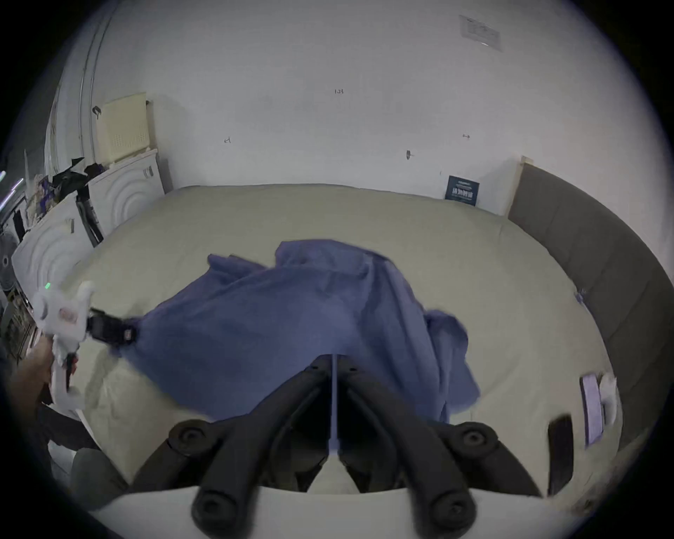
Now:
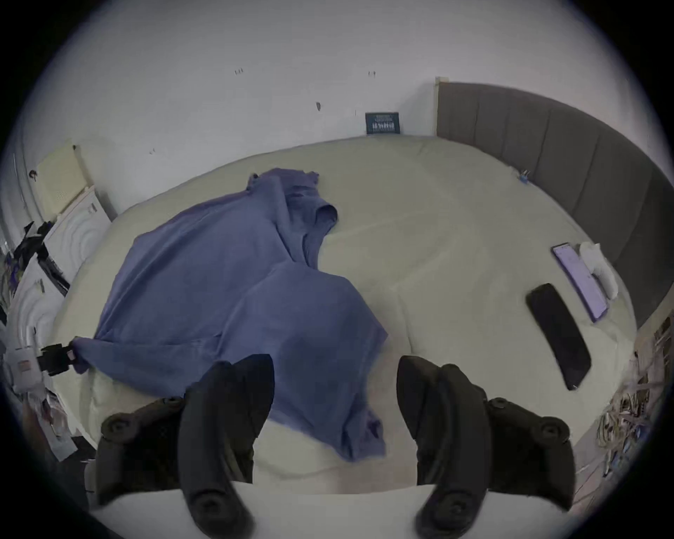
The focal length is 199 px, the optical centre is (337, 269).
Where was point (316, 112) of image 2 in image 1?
[405, 160]
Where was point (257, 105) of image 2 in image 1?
[349, 134]
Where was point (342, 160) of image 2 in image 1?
[431, 232]
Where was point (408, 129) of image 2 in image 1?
[483, 203]
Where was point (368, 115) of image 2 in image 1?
[451, 178]
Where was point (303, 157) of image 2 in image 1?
[390, 211]
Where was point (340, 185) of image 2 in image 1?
[434, 271]
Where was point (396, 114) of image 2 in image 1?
[477, 184]
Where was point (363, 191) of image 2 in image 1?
[455, 287]
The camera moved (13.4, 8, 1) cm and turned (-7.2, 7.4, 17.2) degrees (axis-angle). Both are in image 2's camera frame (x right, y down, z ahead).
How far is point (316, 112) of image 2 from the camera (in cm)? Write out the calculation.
Match in image 1: (405, 160)
Lens distortion: too large to triangulate
Estimated depth ≈ 74.5 cm
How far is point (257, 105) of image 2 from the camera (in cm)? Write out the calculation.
Match in image 1: (349, 134)
Lens distortion: too large to triangulate
Estimated depth ≈ 67.4 cm
